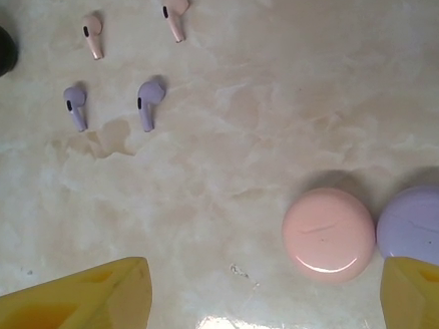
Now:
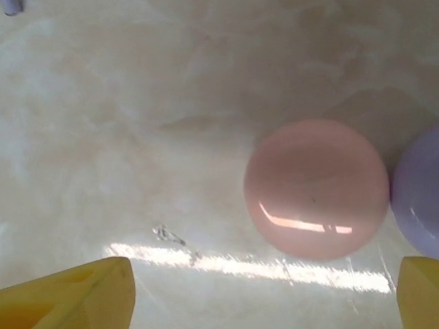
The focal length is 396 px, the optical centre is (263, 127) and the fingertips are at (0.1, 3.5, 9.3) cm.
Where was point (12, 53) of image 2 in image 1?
[146, 153]
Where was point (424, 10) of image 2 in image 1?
[392, 115]
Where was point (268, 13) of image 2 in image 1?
[295, 123]
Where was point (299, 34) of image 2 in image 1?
[314, 135]
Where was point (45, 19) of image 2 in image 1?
[166, 132]
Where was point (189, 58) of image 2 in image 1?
[249, 152]
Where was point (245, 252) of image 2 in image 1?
[288, 283]
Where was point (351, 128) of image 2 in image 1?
[350, 194]
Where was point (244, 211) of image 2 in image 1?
[284, 253]
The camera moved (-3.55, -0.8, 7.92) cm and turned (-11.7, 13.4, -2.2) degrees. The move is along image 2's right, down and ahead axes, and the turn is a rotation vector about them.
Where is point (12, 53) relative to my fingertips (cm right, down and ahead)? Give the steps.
Match in image 1: (146, 153)
Lens distortion: small, but the shift is too small to rely on once the turn is undone
Estimated depth ≈ 16.0 cm
Right of the camera ≈ -10.3 cm
Down from the camera ≈ -3.0 cm
Offset = (right, down, depth) − fingertips = (-10.3, -3.0, 16.0) − (0.1, 3.5, 9.3) = (-10.4, -6.5, 6.7) cm
Would the fingertips close on that exact spot? no
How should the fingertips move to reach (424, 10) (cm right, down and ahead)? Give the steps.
Match in image 1: (392, 115)
Lens distortion: small
Corrected for the turn = (392, 115) rotated by (11.7, -13.4, 2.2) degrees = (299, 38)
Parallax in x = 299 − 424 = -125 px
Pixels from centre = 299 − 263 = 36 px
Depth = (focal length × move right − pixels from centre × move ahead) ÷ parallax = (396 × (-3.55) − 36 × 7.92) ÷ (-125) = (-1405.8 − 285.12) ÷ (-125) = -1690.92 ÷ (-125) = 13.5 cm
Right of the camera = (x − centre x) × depth ÷ focal length = (424 − 263) × 13.5 ÷ 396 = 5.5 cm
Down from the camera = (y − centre y) × depth ÷ focal length = (10 − 127) × 13.5 ÷ 396 = -4.0 cm
Offset = (right, down, depth) − fingertips = (5.5, -4.0, 13.5) − (0.1, 3.5, 9.3) = (5.4, -7.5, 4.2) cm
Would the fingertips close on that exact spot? no
